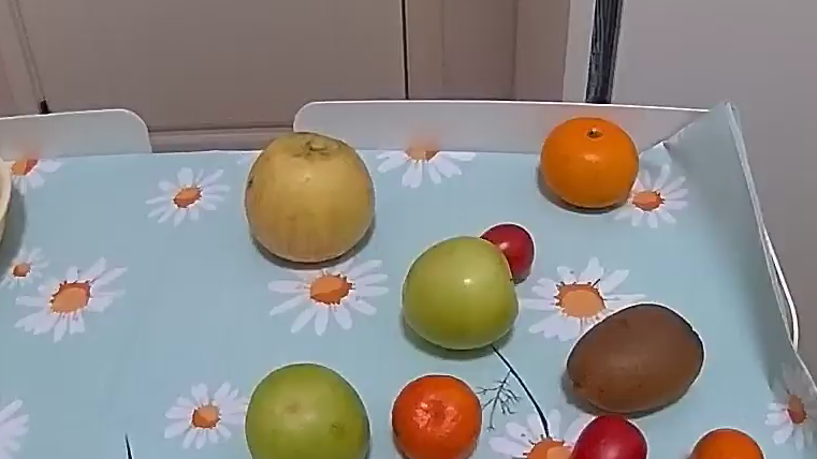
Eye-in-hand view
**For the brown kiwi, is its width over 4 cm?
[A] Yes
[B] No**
A

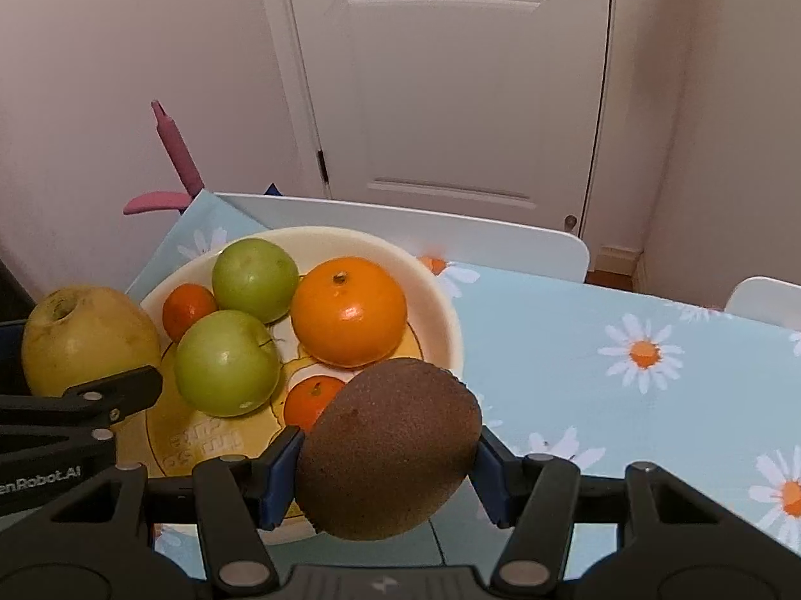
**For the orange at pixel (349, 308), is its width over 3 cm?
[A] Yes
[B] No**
A

